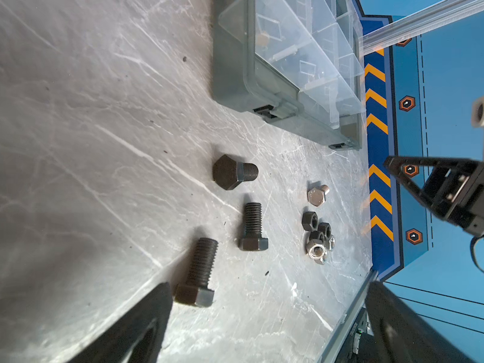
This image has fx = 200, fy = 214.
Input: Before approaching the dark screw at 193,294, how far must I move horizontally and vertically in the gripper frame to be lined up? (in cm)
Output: Left 4.7 cm, down 3.0 cm.
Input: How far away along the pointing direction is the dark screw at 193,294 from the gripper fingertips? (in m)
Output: 0.023 m.
